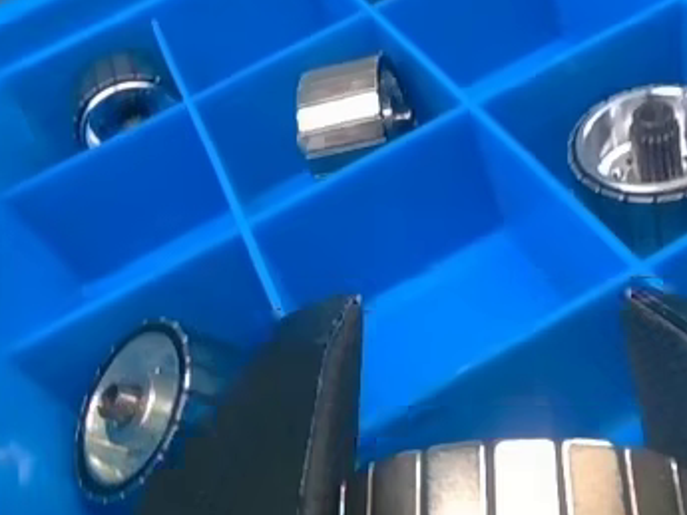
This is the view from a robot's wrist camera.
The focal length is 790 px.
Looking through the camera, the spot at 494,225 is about 17 cm away.
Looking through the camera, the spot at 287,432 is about 7 cm away.
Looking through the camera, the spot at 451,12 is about 20 cm away.
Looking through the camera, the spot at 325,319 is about 10 cm away.
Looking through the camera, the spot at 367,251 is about 17 cm away.
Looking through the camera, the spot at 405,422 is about 12 cm away.
